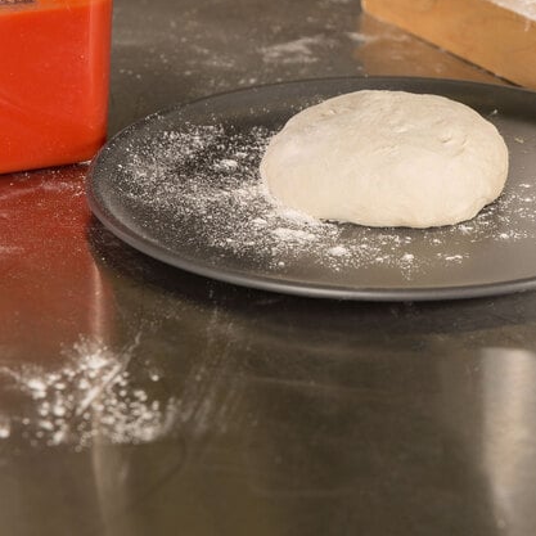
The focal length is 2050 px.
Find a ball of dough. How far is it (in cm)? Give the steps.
Position in the image: (386, 160)
Endpoints: (262, 160), (507, 160)
Size in pixels = 507 - 262 = 245 px
Real size: about 13.1 cm
Depth = focal length * real size / size in pixels = 2050 * 13.1 / 245 = 109.6 cm
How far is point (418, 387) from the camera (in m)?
0.960
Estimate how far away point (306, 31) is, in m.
1.448
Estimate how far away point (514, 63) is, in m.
1.331
